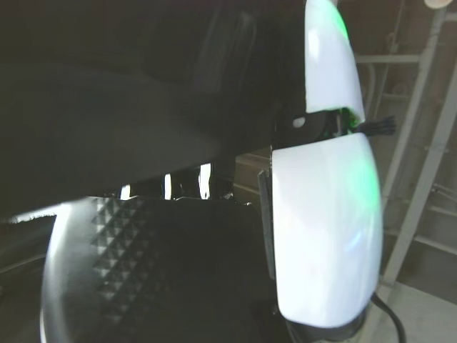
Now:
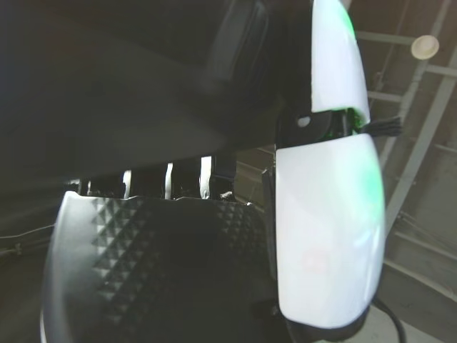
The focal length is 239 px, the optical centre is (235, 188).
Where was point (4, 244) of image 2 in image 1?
out of view
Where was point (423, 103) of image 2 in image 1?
[447, 58]
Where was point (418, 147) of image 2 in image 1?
[447, 110]
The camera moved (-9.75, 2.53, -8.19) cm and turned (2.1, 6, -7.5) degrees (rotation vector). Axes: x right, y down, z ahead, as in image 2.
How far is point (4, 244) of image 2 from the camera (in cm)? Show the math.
Same point in image 1: out of view, so can't triangulate
Depth by eye ≈ 49.5 cm
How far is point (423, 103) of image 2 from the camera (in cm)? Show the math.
Same point in image 1: (447, 58)
Lens distortion: too large to triangulate
Depth by eye ≈ 178.4 cm
